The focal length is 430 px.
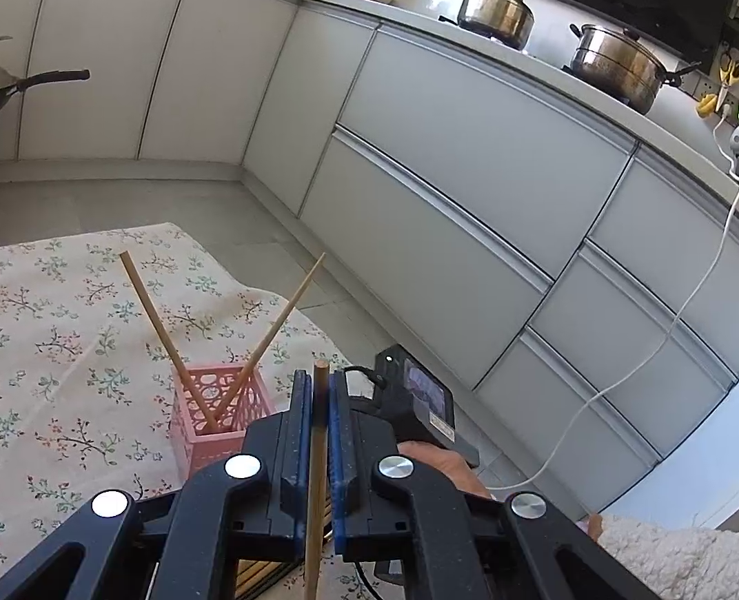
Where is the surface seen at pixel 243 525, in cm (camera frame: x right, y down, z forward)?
(-2.2, 4.2, 6.7)

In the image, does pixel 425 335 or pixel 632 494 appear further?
pixel 425 335

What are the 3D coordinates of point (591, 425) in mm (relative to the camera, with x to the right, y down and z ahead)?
(462, 260, 768)

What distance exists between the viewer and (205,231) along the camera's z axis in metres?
1.177

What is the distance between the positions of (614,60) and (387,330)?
3.047 feet

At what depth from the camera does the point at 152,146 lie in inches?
45.96

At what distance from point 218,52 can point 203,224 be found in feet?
1.810

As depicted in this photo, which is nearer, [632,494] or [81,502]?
[81,502]

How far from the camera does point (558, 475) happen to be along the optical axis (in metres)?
0.825

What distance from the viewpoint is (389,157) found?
3.357ft

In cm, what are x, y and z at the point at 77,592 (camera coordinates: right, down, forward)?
(-4.1, 4.5, 4.0)

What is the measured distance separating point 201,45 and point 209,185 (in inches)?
20.31

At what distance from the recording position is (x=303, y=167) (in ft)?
4.063

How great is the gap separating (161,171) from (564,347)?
129.6 centimetres

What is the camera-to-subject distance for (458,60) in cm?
84.7

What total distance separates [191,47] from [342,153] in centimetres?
57.3

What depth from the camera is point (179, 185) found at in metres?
1.315

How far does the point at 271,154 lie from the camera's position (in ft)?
4.387

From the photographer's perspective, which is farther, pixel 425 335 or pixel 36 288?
pixel 425 335

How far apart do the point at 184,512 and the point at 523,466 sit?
1005mm

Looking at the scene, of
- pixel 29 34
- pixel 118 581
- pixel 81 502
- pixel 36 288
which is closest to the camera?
pixel 118 581

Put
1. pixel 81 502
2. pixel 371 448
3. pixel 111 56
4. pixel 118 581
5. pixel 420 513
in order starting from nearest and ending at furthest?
pixel 118 581
pixel 420 513
pixel 371 448
pixel 81 502
pixel 111 56

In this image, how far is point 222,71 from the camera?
114.9cm
